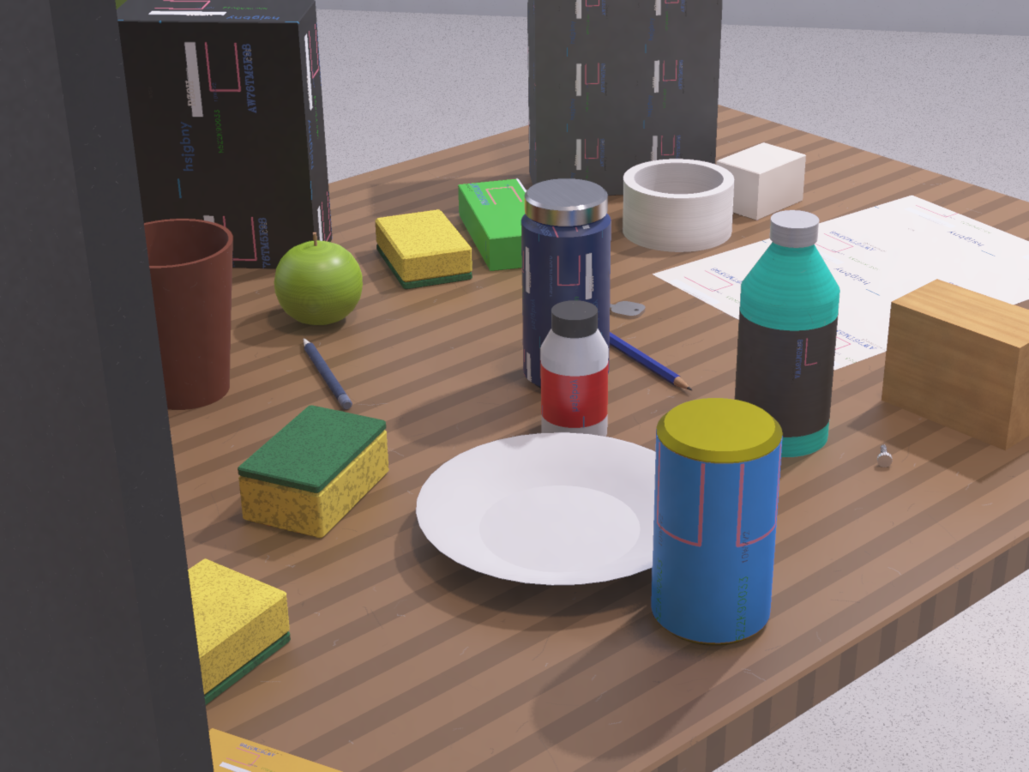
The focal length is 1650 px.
Give the depth of the bottle at column 790, row 334 relative to the camera. A rough figure will do. About 3 feet from the camera.
which is nearer, point column 422, row 524 or point column 189, row 153 Point column 422, row 524 is closer.
Which lies at the greater depth: the plate at column 544, row 509 or the box at column 230, row 119? The box is farther.
Is point column 568, row 87 or the pen at column 327, row 376 the nearer one? The pen at column 327, row 376, it seems.
Which one is closer to the lens, point column 511, row 578 or point column 318, row 267, in this image? Point column 511, row 578.
distance camera point column 420, row 250
A rough figure will do. 4 feet from the camera.
please estimate depth for point column 330, row 122
A rough figure will do. 13 feet from the camera.
Estimate the real-world distance between the bottle at column 790, row 334 and the pen at column 327, row 376. A rough figure will do. Roughly 1 foot.
